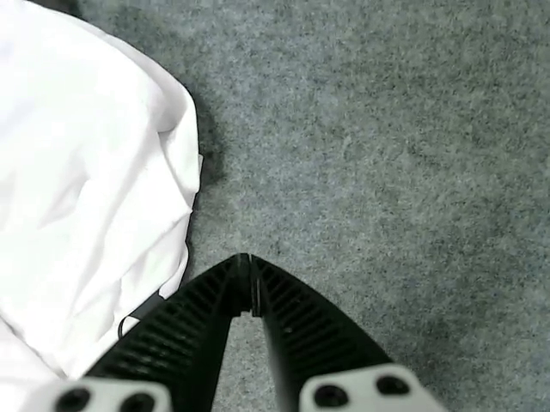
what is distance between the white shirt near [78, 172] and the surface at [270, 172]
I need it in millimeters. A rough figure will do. roughly 101 millimetres
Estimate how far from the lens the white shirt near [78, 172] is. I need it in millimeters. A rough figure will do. roughly 199 millimetres
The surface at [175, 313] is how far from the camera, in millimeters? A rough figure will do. roughly 100 millimetres
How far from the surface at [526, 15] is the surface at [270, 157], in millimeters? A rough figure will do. roughly 155 millimetres
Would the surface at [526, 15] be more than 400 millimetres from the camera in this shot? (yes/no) no
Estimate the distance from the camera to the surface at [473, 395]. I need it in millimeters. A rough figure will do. roughly 260 millimetres
